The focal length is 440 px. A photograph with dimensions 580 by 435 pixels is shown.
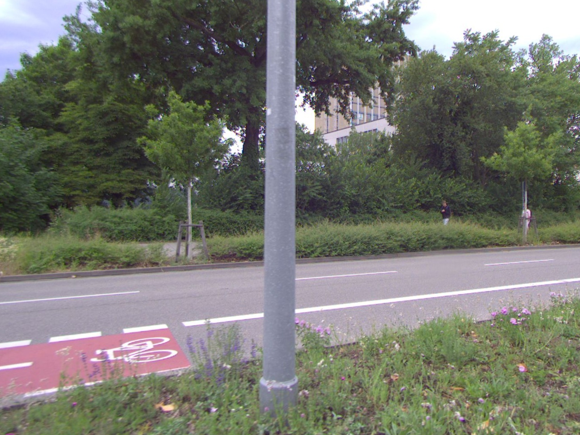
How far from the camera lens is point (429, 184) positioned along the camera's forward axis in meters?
24.5

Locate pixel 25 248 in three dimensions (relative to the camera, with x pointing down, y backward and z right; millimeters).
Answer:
(699, -11283, -6308)

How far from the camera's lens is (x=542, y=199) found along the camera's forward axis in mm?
29486

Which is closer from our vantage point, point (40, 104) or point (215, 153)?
point (215, 153)

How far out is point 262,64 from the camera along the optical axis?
274 cm

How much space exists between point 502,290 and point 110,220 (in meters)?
14.7

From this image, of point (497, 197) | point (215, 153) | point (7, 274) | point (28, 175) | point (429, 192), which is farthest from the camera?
point (497, 197)

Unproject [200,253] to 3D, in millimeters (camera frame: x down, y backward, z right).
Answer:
(996, -13121, -2543)

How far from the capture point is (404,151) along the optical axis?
92.8ft

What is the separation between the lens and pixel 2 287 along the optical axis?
9.40 metres

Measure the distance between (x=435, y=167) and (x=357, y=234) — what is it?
14.7 meters

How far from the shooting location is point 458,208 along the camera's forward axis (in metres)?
25.3

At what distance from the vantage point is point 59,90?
93.6 ft

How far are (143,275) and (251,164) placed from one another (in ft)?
43.0

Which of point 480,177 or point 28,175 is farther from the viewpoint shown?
point 480,177

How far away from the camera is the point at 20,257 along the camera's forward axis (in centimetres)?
1123

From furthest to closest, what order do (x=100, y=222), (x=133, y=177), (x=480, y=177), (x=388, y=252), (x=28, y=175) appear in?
(x=480, y=177), (x=133, y=177), (x=28, y=175), (x=100, y=222), (x=388, y=252)

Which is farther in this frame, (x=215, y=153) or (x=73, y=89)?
(x=73, y=89)

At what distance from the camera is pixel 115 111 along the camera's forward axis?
26.4 meters

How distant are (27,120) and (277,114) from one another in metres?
29.9

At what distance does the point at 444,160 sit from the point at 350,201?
21.9ft

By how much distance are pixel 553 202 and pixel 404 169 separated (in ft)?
40.1

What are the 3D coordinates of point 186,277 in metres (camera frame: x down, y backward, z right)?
(1.28, -10.26, -2.29)
